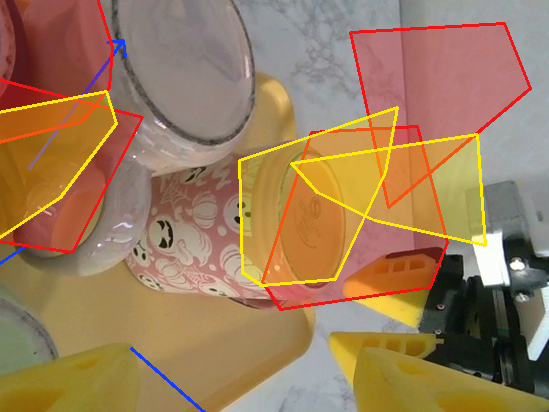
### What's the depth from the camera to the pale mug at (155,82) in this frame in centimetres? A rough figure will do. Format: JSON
{"value_cm": 13}

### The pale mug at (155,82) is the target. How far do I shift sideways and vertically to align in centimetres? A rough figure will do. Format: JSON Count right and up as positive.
{"right_cm": -3, "up_cm": 5}

